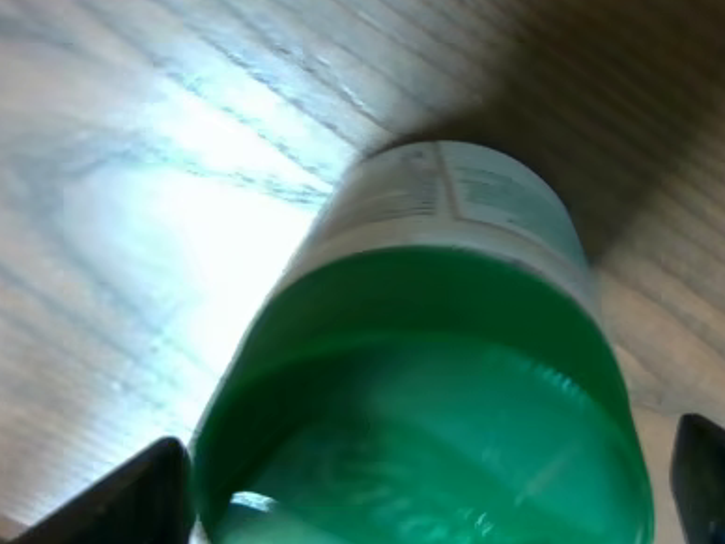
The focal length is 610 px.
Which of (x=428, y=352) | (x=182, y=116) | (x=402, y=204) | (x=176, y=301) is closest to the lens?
(x=428, y=352)

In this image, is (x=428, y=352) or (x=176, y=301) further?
(x=176, y=301)

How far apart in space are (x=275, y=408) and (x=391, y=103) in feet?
0.285

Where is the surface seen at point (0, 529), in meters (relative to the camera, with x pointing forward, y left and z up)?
(0.241, 0.135, -0.097)

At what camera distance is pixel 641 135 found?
133 mm

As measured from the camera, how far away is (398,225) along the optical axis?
0.099 meters

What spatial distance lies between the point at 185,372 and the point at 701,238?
0.150 meters

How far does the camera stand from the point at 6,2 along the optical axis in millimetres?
147

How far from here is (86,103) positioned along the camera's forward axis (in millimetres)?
155

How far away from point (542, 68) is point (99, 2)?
10.2 cm

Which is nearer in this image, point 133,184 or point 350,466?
point 350,466

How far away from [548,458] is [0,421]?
201mm

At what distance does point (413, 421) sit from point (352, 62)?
0.092 m

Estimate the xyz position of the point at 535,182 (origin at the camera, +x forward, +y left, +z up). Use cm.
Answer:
(13.6, -4.0, 2.1)

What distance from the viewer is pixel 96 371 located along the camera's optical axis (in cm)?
19.6

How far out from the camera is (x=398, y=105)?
0.462ft

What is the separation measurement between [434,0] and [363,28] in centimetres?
1.7

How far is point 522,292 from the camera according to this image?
3.32 inches

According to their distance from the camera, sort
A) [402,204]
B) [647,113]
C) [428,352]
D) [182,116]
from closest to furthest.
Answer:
[428,352], [402,204], [647,113], [182,116]

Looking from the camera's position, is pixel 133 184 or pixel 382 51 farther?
pixel 133 184

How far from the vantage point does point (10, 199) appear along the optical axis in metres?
0.172

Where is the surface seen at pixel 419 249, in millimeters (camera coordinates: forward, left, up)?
(90, -9, 3)

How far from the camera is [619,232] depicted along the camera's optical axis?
5.70 inches
